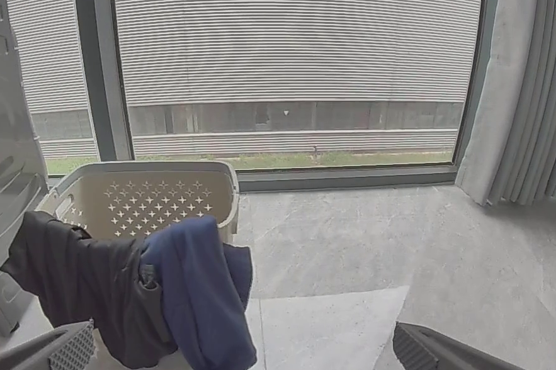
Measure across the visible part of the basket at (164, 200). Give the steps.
Physical size ≈ 40.8 cm
Edge pixels: (45, 197), (237, 202)
Size in the image = √((237 - 45)² + (202 - 197)²) = 192 px
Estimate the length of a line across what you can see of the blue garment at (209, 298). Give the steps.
Physical size ≈ 15.6 cm
Edge pixels: (163, 316), (251, 283)
Size in the image = √((251 - 163)² + (316 - 283)²) = 94 px
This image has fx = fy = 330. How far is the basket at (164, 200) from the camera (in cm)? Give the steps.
Depth = focal length · physical size / size in the image = 330 · 40.8 / 192 = 70.1 cm
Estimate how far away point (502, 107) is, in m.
0.933
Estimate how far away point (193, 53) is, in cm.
113.4
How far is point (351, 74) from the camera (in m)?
1.178
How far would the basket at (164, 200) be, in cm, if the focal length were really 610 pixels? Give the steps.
Depth = focal length · physical size / size in the image = 610 · 40.8 / 192 = 129.6 cm
